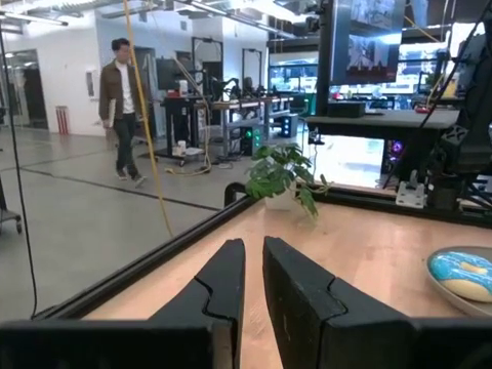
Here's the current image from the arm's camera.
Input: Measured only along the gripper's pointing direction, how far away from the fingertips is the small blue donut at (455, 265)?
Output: About 26.3 cm.
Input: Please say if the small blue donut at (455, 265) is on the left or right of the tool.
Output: I'd say right.
